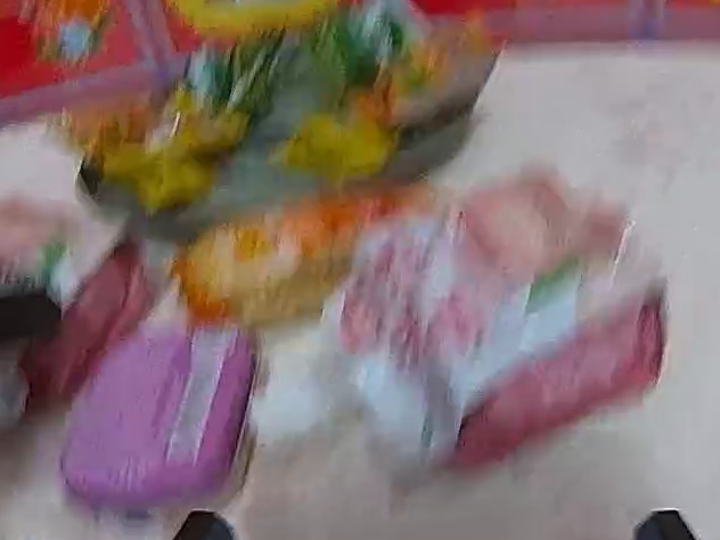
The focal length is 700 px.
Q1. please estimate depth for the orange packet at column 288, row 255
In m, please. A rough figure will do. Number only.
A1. 0.19

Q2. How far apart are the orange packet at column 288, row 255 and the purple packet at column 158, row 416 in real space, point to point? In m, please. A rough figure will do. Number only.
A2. 0.06

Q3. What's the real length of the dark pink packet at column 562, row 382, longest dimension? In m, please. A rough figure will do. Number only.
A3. 0.05

